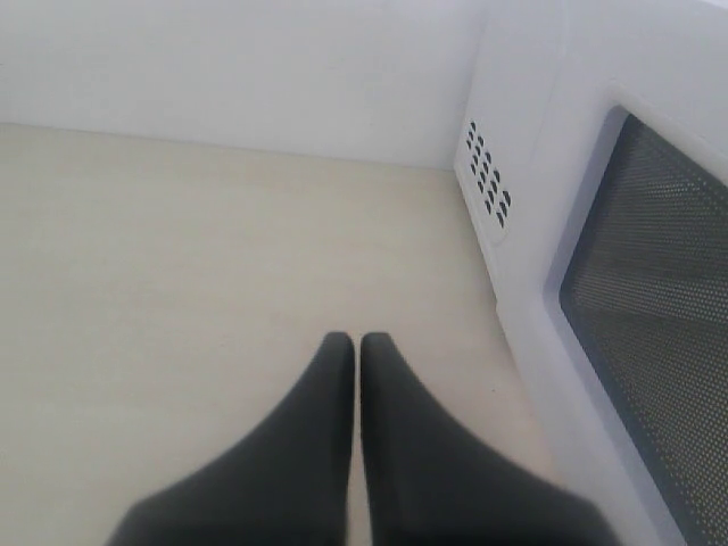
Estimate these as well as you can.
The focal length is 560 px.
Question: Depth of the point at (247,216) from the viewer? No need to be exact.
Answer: Roughly 55 cm

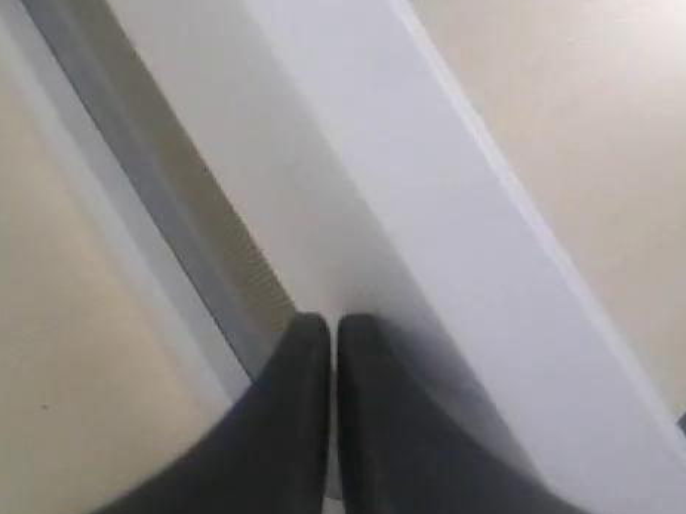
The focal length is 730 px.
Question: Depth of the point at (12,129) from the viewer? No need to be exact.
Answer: Roughly 34 cm

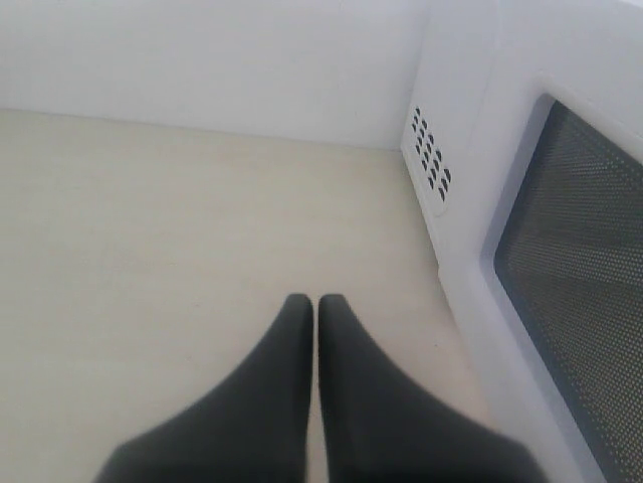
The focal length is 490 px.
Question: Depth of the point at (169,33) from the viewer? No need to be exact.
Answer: Roughly 59 cm

